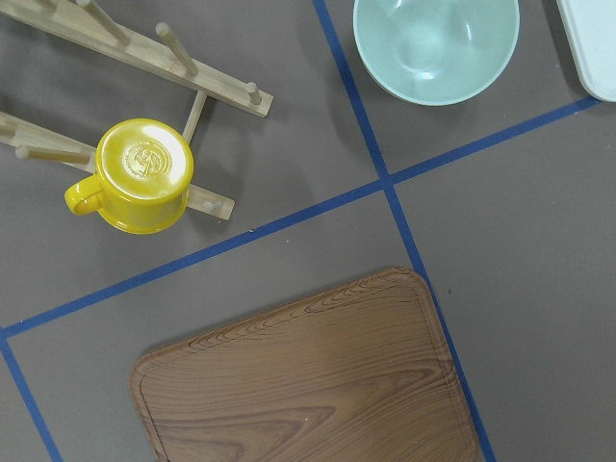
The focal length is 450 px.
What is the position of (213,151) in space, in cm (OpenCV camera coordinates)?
(-8.9, -7.6, 42.0)

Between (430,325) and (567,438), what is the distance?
18.9cm

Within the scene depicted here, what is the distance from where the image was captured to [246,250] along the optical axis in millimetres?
428

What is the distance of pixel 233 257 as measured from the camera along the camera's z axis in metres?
0.429

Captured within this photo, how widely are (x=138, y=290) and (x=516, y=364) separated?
377mm

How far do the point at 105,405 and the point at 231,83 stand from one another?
0.331m

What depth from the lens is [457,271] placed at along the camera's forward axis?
433 mm

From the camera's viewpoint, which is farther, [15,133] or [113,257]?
[113,257]

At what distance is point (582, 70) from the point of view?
408mm

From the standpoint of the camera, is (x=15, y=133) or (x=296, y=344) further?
(x=296, y=344)

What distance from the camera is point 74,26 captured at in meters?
0.349

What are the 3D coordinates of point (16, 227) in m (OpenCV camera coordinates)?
(-0.276, -0.005, 0.422)

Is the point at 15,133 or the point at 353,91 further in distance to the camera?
the point at 353,91

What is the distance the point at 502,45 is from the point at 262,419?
1.295 feet

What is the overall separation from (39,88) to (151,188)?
0.197 meters

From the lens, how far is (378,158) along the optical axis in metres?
0.423

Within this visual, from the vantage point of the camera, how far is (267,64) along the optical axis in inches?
16.26

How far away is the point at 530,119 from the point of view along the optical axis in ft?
1.382

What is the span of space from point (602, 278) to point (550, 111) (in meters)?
0.171

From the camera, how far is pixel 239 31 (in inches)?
16.15

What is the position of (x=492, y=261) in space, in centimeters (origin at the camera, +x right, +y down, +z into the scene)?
(17.8, 2.8, 43.2)
